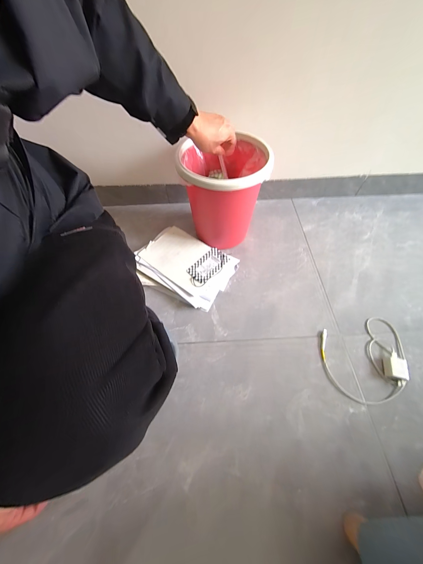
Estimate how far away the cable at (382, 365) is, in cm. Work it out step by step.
Endpoints: (366, 319), (386, 403)
Real size ≈ 22.4 cm
Apparent size = √((386 - 366)² + (403 - 319)²) = 86 px
Focal length ≈ 210 px
Depth = focal length · real size / apparent size = 210 · 22.4 / 86 = 54.7 cm
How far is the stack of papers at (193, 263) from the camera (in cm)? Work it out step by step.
Endpoints: (142, 247), (224, 290)
Real size ≈ 31.0 cm
Apparent size = √((224 - 142)² + (290 - 247)²) = 93 px
Depth = focal length · real size / apparent size = 210 · 31.0 / 93 = 70.0 cm
